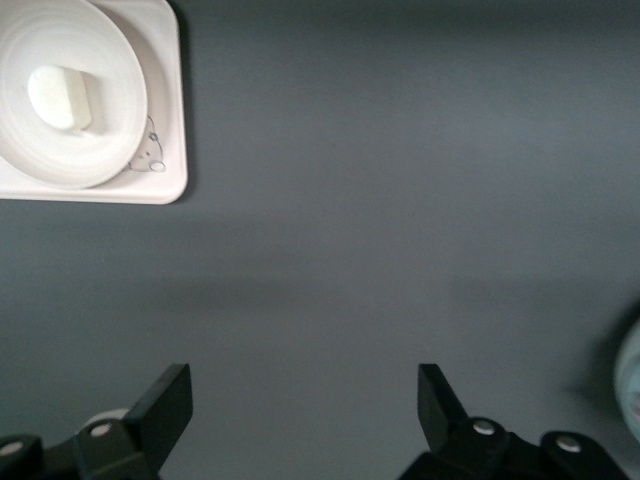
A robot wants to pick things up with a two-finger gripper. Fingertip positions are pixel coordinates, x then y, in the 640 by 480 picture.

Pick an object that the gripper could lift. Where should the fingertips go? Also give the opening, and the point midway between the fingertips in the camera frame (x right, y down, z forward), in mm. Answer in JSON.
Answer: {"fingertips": [[49, 62], [81, 142]], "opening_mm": 85, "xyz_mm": [-282, -152, 421]}

